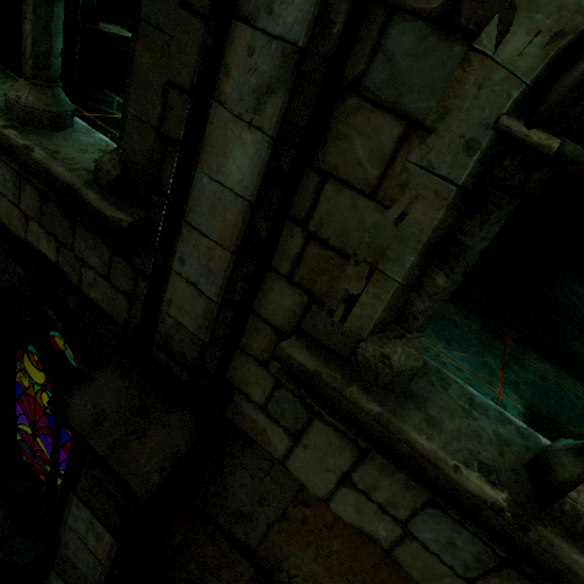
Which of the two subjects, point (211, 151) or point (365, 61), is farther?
point (211, 151)

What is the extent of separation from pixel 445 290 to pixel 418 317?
0.16m

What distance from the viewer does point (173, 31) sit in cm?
184

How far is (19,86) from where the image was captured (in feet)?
8.55

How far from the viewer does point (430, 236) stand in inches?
60.6

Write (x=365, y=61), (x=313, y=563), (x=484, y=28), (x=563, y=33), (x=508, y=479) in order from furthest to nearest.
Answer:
(x=313, y=563)
(x=508, y=479)
(x=365, y=61)
(x=484, y=28)
(x=563, y=33)

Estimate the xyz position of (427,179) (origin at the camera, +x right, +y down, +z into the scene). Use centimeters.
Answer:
(51, -43, 148)

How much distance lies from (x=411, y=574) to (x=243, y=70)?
2666 millimetres

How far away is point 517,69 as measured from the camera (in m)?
1.24

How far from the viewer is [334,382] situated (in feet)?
5.87

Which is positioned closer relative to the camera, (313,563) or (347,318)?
(347,318)

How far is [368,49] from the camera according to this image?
1.44 meters

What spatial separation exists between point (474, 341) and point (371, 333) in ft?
11.1

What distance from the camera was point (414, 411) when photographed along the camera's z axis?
1.81 meters

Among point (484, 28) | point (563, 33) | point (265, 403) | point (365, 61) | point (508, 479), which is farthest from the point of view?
point (265, 403)

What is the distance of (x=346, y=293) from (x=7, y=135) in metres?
2.36

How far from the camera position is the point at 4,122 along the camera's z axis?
2.59m

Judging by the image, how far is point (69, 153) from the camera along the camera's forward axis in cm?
257

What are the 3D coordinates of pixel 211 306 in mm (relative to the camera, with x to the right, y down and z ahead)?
(-425, 75, 2092)

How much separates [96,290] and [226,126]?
1772 mm

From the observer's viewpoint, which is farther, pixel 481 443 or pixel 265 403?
pixel 265 403

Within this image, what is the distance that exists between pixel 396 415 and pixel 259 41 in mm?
1642

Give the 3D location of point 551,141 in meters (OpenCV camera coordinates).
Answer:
(0.82, -0.48, 1.23)
